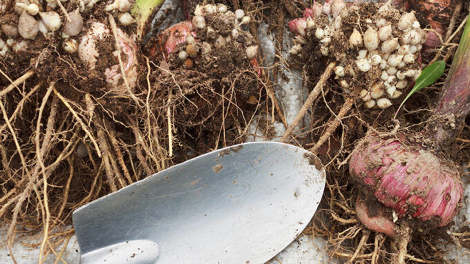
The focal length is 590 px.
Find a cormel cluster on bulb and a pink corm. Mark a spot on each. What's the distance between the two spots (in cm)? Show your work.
Cormel cluster on bulb: at (211, 34), depth ≈ 33.1 cm
Pink corm: at (408, 180), depth ≈ 31.5 cm
Offset across the image ≈ 13.3 cm
Depth offset = 33.1 − 31.5 = 1.6 cm
Distance = √(offset across the image² + depth offset²) = √(13.3² + 1.6²) = 13.4 cm
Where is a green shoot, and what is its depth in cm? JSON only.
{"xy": [426, 79], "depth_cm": 33.3}
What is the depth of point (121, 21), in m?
0.330
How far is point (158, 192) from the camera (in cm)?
33.2
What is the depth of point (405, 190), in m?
0.314
